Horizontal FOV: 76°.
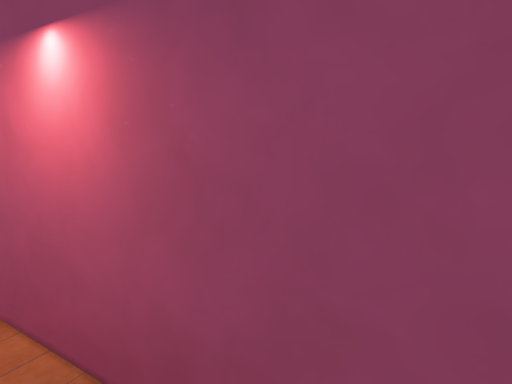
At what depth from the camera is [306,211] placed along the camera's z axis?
961 mm

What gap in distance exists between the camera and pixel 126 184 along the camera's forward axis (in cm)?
132.7

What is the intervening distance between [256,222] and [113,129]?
0.730m

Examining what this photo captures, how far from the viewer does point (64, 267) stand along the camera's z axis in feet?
5.311

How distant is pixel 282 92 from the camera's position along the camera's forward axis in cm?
95.4

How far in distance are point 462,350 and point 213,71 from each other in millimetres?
1041

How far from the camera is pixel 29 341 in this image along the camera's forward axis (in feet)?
6.045

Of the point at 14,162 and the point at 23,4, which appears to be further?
the point at 14,162

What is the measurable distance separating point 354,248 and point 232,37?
2.388 ft

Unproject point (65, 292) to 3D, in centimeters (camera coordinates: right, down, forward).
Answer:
(-95.2, 50.2, 164.1)

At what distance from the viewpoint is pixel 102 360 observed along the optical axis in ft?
5.096

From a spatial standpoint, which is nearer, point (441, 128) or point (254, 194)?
point (441, 128)

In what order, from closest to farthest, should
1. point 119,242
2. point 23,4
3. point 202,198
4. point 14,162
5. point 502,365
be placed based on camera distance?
point 502,365 < point 202,198 < point 119,242 < point 23,4 < point 14,162

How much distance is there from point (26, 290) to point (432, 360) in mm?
2001

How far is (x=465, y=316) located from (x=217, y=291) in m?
0.742

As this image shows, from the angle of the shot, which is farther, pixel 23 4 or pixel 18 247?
pixel 18 247

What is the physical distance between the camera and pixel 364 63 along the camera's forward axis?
0.836 meters

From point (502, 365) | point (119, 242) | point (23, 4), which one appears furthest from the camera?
point (23, 4)

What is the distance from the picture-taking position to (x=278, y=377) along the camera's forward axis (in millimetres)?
1077

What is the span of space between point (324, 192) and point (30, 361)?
177.9 cm

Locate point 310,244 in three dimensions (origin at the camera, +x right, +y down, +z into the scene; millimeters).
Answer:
(160, 155, 967)

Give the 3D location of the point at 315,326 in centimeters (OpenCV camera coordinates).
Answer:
(17.9, 40.6, 99.0)

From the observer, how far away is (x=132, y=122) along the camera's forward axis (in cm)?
126.9
